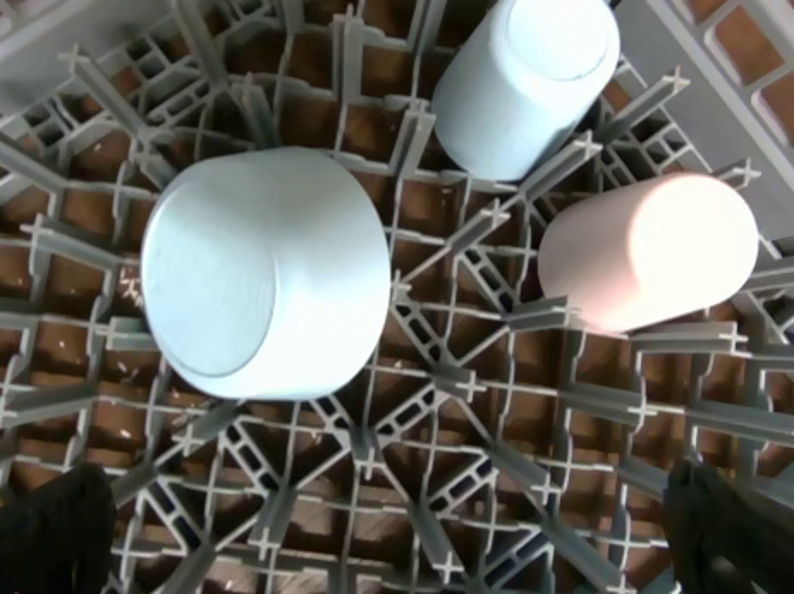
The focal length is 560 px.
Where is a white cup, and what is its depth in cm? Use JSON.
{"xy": [265, 254], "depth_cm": 20.7}
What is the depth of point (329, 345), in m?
0.223
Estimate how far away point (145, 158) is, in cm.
30.7
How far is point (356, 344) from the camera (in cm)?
23.1
